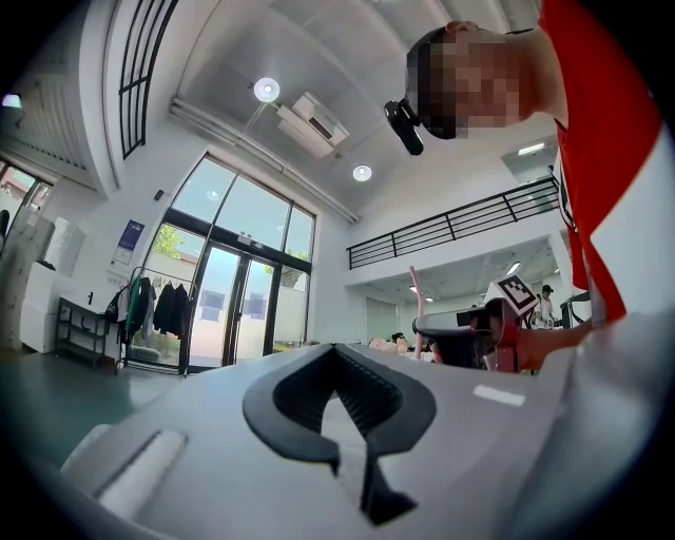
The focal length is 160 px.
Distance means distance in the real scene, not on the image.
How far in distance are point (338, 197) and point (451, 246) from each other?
390.0 cm

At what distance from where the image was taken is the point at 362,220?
17.377 feet

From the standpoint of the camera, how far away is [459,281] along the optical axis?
15.562ft

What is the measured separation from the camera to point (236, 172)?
3.13 m

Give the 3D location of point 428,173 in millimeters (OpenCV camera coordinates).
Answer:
(2767, -2851, 3983)

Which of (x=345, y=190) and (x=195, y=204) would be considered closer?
(x=195, y=204)

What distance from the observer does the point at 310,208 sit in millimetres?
4616

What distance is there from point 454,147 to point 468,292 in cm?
579.3

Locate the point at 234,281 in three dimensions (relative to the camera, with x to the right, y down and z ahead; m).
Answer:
(-1.980, 0.251, 2.790)

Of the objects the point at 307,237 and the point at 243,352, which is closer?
the point at 243,352

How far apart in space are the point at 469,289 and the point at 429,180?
472.6 centimetres

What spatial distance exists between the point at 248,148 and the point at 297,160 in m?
1.64

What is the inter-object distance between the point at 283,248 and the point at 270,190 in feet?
5.40

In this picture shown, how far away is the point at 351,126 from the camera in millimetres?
3472

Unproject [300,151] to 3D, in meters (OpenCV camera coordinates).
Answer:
(-1.061, -3.412, 3.976)

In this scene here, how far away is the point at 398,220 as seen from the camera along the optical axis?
435.1cm

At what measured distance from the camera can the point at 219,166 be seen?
9.263 ft

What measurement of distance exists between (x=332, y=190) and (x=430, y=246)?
11.950 ft

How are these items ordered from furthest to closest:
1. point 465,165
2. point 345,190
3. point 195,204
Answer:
point 345,190
point 465,165
point 195,204

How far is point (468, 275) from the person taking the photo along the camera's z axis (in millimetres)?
4259

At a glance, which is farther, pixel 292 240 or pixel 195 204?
pixel 292 240

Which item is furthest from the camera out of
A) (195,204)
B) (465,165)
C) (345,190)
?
(345,190)

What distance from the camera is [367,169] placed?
12.637 ft
